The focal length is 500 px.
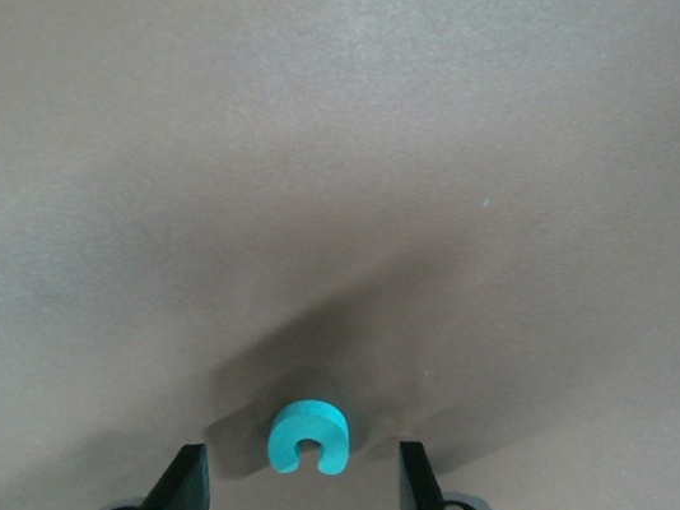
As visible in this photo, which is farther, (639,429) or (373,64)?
(639,429)

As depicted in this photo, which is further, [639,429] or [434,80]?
[639,429]

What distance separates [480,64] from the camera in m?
0.126

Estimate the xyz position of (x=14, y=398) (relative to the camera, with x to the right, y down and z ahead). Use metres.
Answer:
(-0.100, 0.044, 0.147)

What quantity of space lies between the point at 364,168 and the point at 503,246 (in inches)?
1.74

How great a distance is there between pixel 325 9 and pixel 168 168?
56mm

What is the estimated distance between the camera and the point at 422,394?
148 mm

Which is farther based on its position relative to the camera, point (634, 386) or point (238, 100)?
point (634, 386)

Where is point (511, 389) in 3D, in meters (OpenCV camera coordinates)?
(0.052, 0.041, 0.148)

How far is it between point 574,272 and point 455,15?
0.075m

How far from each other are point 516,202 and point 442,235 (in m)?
0.021

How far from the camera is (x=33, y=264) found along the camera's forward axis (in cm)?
13.7

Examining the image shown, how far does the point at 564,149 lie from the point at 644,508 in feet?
0.402

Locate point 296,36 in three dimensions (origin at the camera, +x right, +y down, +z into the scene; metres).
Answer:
(-0.011, -0.054, 0.124)

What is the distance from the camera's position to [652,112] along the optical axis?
129 mm

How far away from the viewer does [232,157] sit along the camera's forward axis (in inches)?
5.14

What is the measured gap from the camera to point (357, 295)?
0.140 meters

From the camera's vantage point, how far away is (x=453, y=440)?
0.499 ft

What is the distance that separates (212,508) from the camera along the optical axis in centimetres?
15.8

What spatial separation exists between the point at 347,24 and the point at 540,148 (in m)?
0.059

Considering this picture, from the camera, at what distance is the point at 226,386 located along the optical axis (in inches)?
5.79
